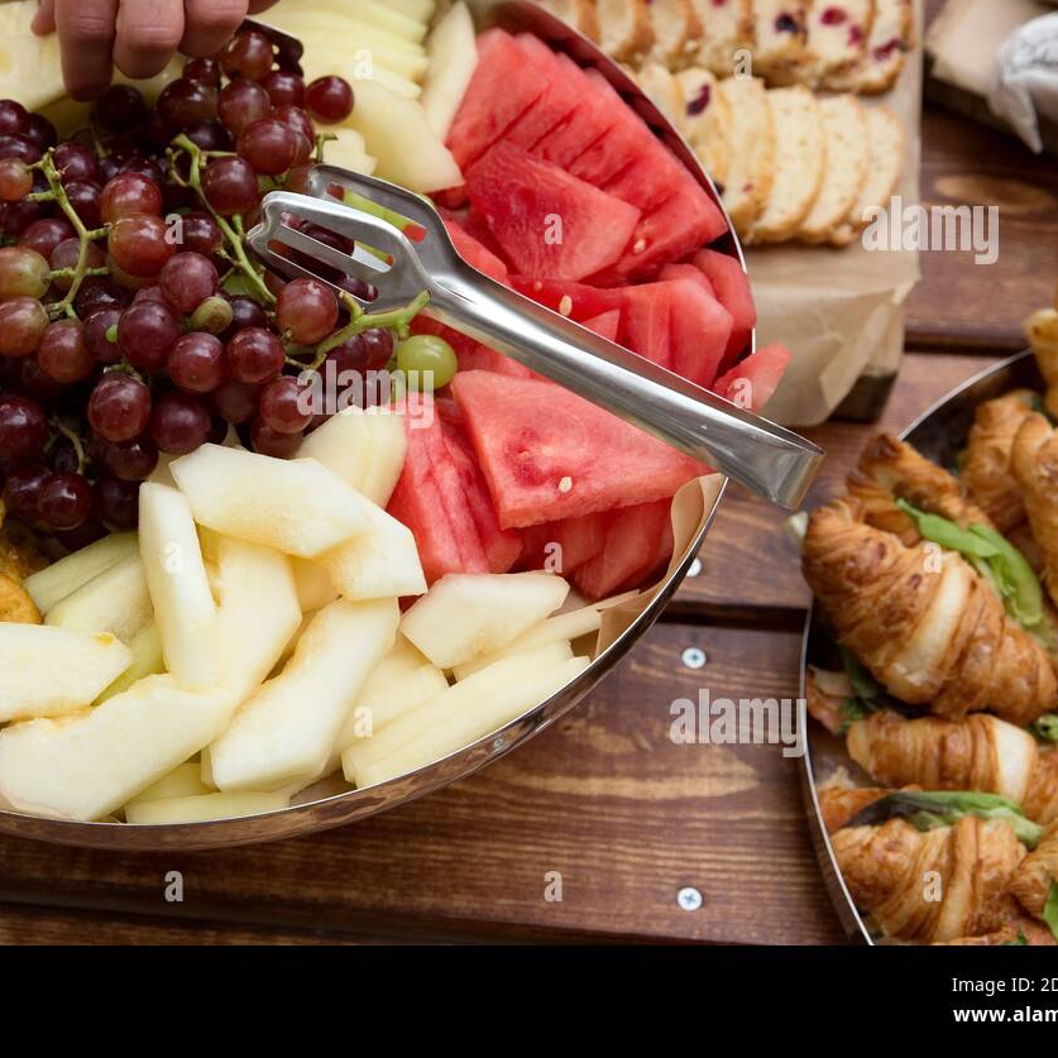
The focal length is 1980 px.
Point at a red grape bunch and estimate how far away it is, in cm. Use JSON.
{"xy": [128, 281], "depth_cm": 76.7}
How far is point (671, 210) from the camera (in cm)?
83.2
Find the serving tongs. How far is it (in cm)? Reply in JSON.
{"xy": [522, 326], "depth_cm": 74.4}
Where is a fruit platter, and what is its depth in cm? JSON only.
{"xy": [175, 408], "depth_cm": 73.9}
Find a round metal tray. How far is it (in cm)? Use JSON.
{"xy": [344, 802], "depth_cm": 70.2}
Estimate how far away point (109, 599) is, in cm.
74.6
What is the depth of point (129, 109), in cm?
82.7
